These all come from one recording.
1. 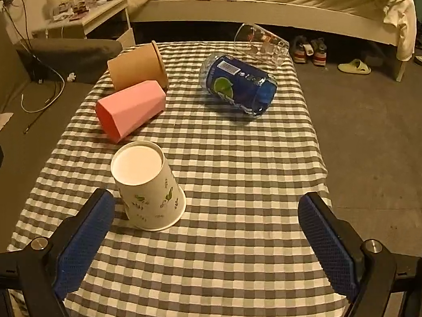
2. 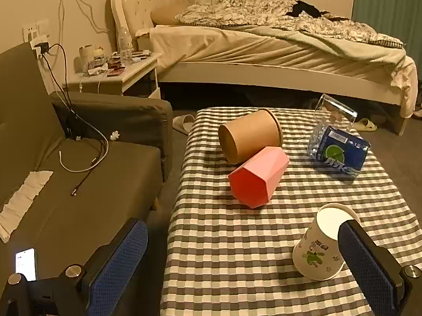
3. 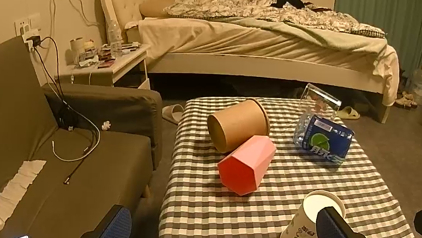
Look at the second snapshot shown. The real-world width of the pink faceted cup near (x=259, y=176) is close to 6 cm.
